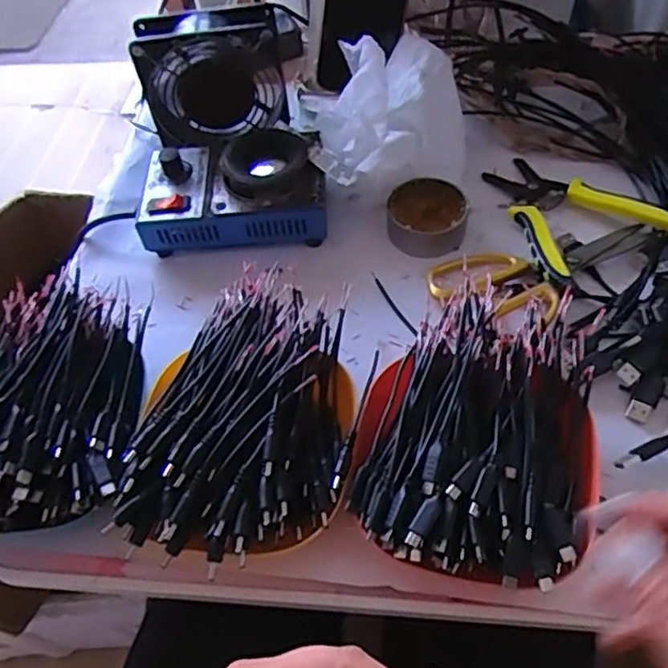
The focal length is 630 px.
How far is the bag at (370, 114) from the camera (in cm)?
54.6
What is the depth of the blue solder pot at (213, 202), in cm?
52.3
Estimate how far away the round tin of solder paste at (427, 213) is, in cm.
51.3
